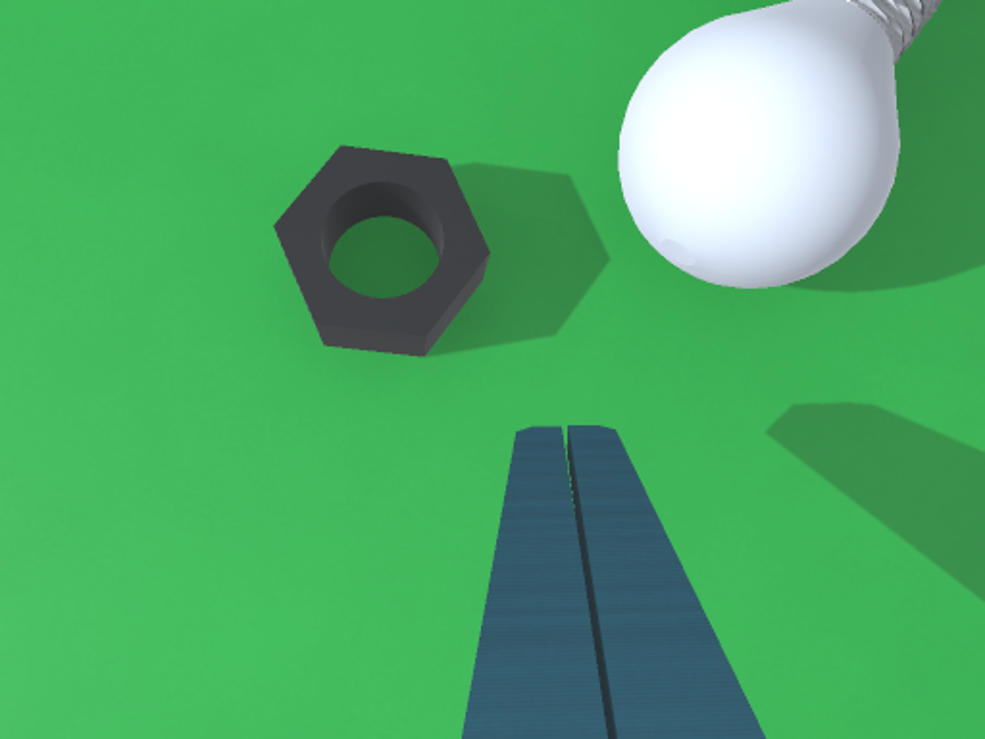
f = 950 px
Query: How far forward, along the gripper's axis, is the nut from the tips of the jaws (inches)? Number only.
Result: 1.6
Query: How far do the arm's fingertips sit from the bulb (inches)? Number only.
Result: 1.7
Query: Forward gap along the gripper's axis between gripper tips and point (978, 278) (inches)? Number only.
Result: 1.7
Query: From the wrist camera, does the nut show up left or right of the gripper?
Result: left
Query: So if I just push forward from here, do I pass within 0.7 inches of point (328, 4)? (yes/no)
Result: No
Query: how far sideways is point (978, 278) from the tool tip
Answer in inches.
Result: right 2.8
Query: Tell the distance of the fingers tips to point (18, 326). Answer in inches. Number only.
Result: 3.2
